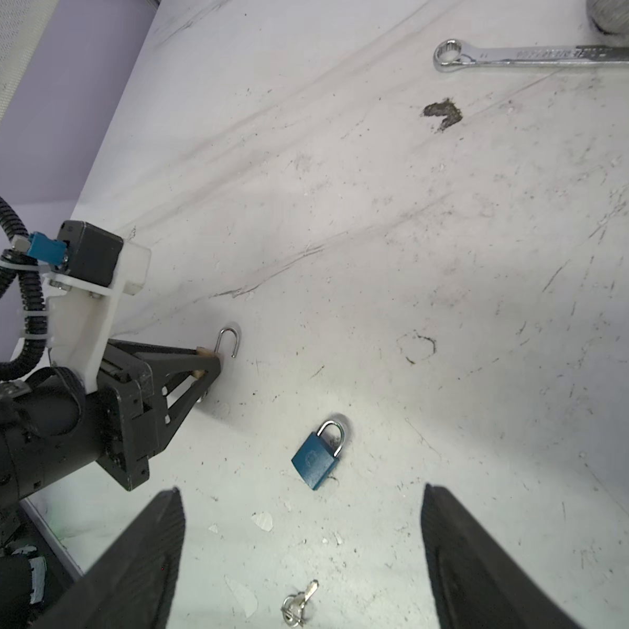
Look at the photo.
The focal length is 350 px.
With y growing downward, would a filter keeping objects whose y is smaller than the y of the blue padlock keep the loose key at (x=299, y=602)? no
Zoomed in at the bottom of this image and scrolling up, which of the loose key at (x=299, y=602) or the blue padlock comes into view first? the loose key
